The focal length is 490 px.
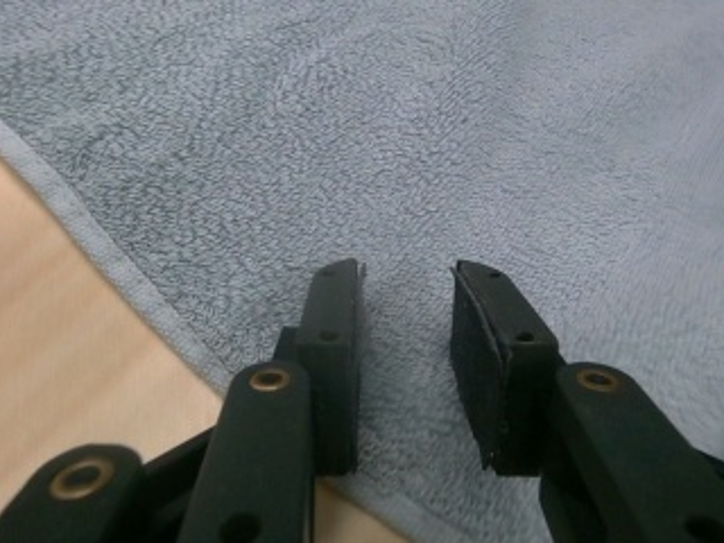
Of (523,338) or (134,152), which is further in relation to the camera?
(134,152)

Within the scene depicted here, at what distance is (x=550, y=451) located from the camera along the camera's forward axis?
7.4 cm

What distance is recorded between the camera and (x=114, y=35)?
0.498 ft

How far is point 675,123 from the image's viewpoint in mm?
194

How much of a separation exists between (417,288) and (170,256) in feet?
0.190

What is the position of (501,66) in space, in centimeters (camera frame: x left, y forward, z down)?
(-5.2, 18.5, -7.7)

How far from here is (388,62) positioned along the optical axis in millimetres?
173

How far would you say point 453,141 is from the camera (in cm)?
16.2

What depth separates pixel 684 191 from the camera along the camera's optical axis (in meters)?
0.177

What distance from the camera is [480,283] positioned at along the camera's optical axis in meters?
0.094

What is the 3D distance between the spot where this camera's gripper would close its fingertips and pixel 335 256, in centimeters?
2.1

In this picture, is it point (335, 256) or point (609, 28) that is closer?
point (335, 256)

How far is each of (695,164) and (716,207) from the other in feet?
0.063

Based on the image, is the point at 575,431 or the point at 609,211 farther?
the point at 609,211

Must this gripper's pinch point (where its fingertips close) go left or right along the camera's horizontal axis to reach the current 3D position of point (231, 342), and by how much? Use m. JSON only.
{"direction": "left", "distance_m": 0.035}

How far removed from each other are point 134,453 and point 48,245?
0.265ft

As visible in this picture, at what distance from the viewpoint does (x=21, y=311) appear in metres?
0.109

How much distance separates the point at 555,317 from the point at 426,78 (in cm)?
9.6

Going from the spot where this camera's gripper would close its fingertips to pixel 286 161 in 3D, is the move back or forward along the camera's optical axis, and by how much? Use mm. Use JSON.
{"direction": "forward", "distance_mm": 25}

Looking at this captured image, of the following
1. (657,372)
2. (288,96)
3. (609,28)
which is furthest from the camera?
(609,28)

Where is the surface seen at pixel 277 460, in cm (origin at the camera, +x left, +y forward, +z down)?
(1.0, 5.6, 2.2)

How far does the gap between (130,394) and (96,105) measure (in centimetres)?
8.0

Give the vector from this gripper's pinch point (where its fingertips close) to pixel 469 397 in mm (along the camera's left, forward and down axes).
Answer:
(-11, -22, 16)

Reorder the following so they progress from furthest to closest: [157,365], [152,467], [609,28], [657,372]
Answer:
[609,28] > [657,372] > [157,365] > [152,467]

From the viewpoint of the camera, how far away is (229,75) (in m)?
0.153

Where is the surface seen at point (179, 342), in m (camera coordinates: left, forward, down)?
(0.035, 0.094, 0.014)

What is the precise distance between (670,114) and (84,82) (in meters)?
0.210
